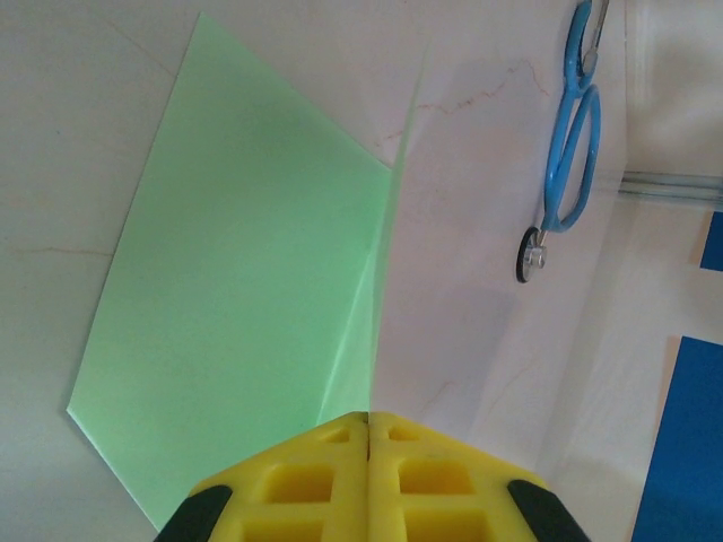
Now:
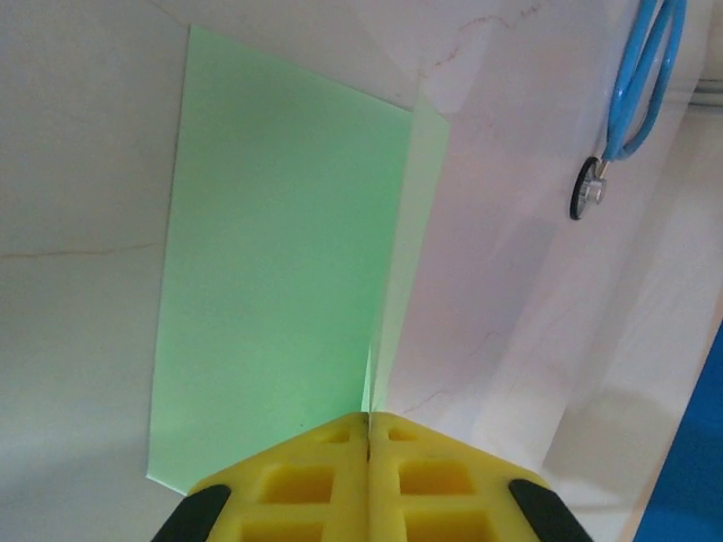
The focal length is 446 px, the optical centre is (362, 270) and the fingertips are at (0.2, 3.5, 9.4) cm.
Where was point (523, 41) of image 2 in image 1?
[461, 125]
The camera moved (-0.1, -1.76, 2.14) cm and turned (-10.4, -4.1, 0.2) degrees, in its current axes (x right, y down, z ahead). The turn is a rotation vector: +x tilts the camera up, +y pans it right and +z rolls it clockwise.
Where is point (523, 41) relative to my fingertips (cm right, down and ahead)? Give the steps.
Same point in image 1: (461, 125)
Lens distortion: small
Corrected for the turn = (461, 125) rotated by (10.4, 4.1, -0.2) degrees = (504, 24)
Shift in x = 504 - 523 = -19 px
Pixels from centre = 504 - 362 = 142 px
Depth = (focal length * move right - pixels from centre * move ahead) / shift = (446 * (-0.1) - 142 * 2.14) / (-19) = (-44.6 - 303.88) / (-19) = -348.48 / (-19) = 18.3 cm
Right of the camera ~ 6.7 cm
Down from the camera ~ -9.5 cm
From the fingertips = (right, down, depth) - fingertips = (6.7, -9.5, 18.3) - (0.2, 3.5, 9.4) = (6.5, -13.0, 8.9) cm
Between the fingers? no
